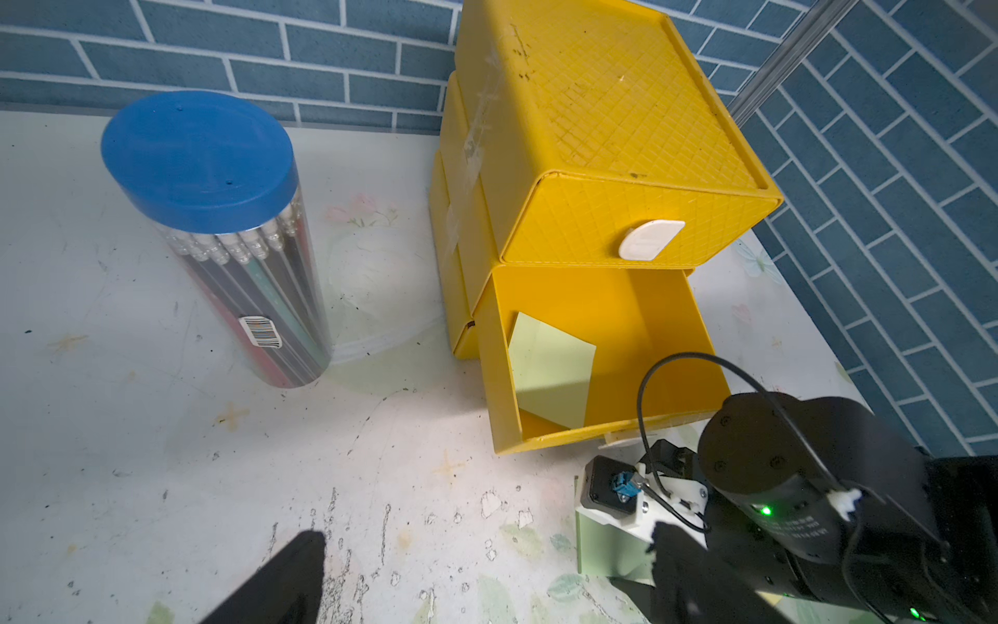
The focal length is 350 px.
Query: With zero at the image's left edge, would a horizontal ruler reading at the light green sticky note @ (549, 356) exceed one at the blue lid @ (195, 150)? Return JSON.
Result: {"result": "yes"}
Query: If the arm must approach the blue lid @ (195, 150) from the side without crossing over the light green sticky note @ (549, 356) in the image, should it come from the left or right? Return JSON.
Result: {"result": "left"}
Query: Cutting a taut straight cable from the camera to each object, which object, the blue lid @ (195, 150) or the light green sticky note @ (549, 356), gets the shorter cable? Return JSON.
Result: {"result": "the blue lid"}
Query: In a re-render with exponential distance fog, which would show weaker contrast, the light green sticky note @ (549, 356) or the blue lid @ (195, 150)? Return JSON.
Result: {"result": "the light green sticky note"}
